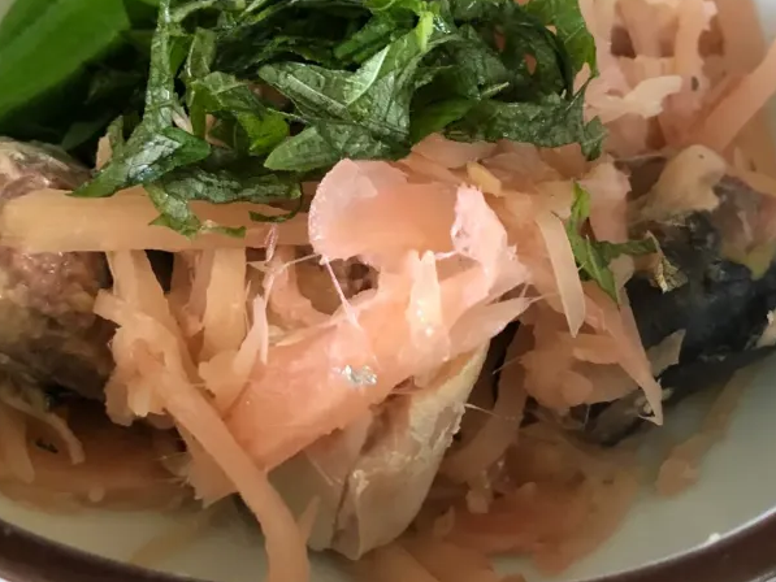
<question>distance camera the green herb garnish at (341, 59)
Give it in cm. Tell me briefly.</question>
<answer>I'd say 17.6 cm.</answer>
